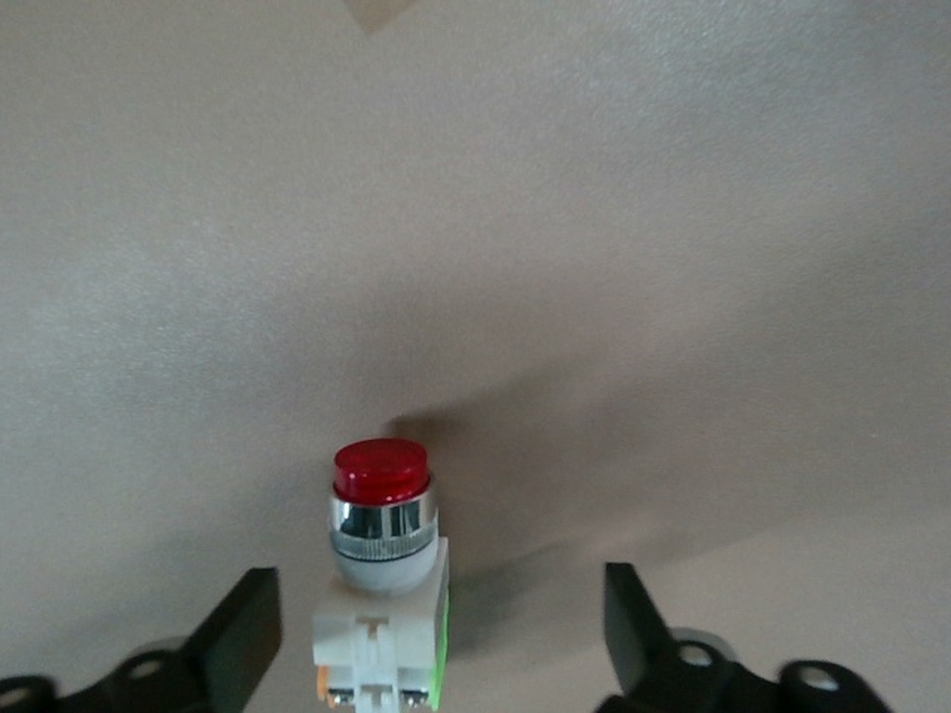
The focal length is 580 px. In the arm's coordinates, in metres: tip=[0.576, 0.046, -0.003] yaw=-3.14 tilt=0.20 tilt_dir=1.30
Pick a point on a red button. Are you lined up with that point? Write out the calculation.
Red button: at (381, 471)
Going straight down, the gripper lands at: (443, 580)
Gap right in the image ≈ -0.012 m
Gap up in the image ≈ 0.042 m
Image right, in the arm's axes = (cos(yaw), sin(yaw)) = (cos(-3.14), sin(-3.14)) = (-1.000, -0.002)
Image up, in the arm's axes = (-sin(yaw), cos(yaw)) = (0.002, -1.000)
Move = gap right * image right + gap up * image up = -0.012 * (-1.000, -0.002) + 0.042 * (0.002, -1.000) = (0.012, -0.042) m
Goal = tip + move = (0.576, 0.046) + (0.012, -0.042) = (0.588, 0.004) m
Length of the move = sqrt(0.012^2 + (-0.042)^2) = 0.044 m
Lined up (within 0.02 m)? 0.044 >= 0.02, so no
